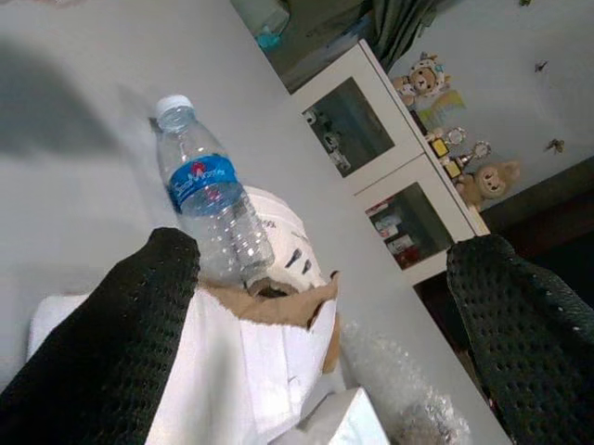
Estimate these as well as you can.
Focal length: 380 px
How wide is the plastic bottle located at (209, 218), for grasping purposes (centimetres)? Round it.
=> 5 cm.
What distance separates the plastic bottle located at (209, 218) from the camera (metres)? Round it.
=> 0.27 m.
